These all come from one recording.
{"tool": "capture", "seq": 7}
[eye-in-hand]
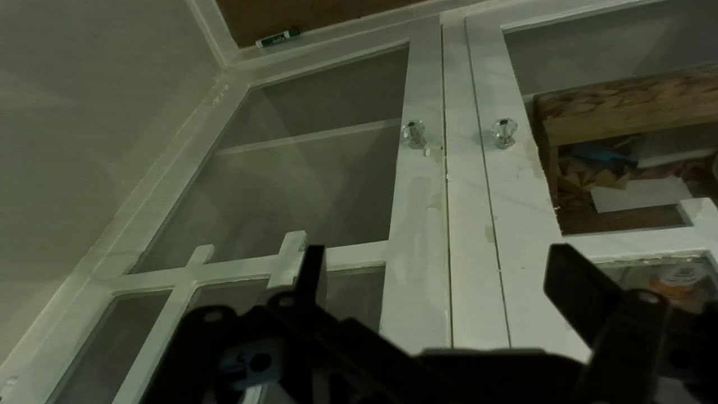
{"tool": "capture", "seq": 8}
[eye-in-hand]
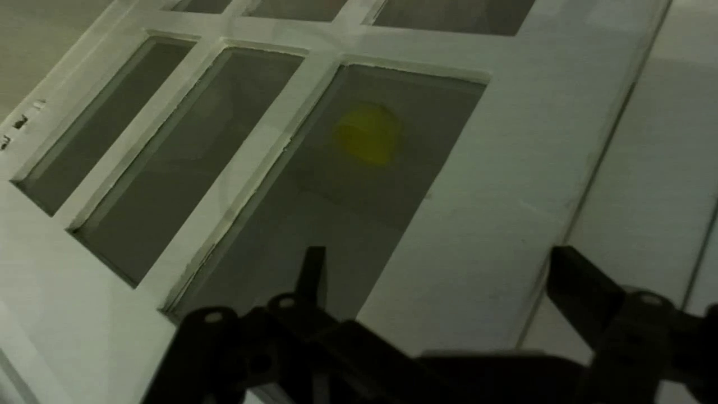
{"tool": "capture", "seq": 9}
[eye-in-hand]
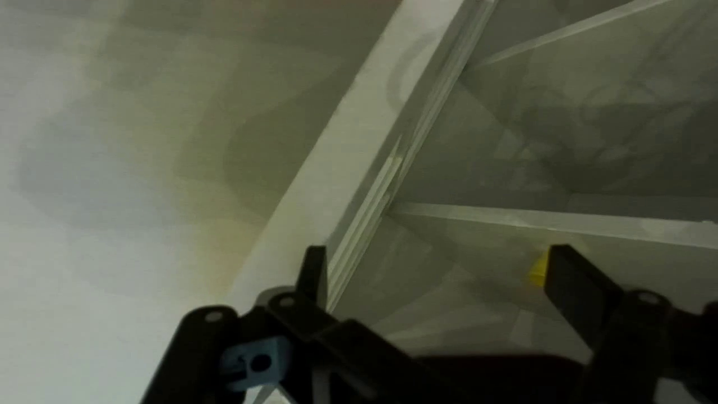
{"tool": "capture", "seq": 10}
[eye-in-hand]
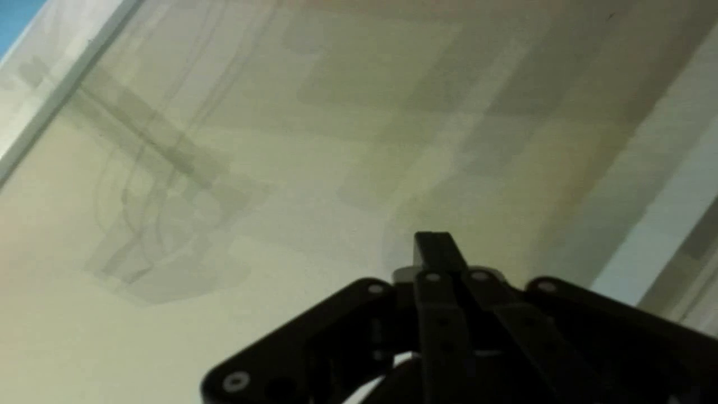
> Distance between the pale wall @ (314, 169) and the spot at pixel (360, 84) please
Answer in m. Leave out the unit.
0.127
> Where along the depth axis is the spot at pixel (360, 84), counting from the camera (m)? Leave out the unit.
0.542
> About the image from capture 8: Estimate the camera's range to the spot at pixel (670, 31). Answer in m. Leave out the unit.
0.207
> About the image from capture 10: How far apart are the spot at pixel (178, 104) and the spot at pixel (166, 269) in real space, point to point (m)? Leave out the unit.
0.217
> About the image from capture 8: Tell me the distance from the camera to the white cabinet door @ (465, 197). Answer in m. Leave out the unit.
0.182
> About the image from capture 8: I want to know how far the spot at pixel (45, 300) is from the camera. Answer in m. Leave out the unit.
0.257
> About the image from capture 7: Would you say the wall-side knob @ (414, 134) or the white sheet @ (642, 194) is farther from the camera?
white sheet
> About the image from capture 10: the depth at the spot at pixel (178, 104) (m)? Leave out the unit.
0.546
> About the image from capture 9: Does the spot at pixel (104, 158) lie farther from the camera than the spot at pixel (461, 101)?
No.
